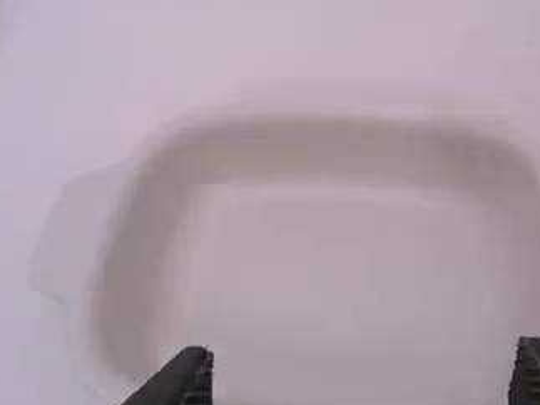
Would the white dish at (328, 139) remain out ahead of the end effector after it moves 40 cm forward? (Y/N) N
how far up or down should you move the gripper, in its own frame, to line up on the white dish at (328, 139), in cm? 6.4 cm down
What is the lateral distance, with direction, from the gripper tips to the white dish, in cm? 1.8 cm to the left
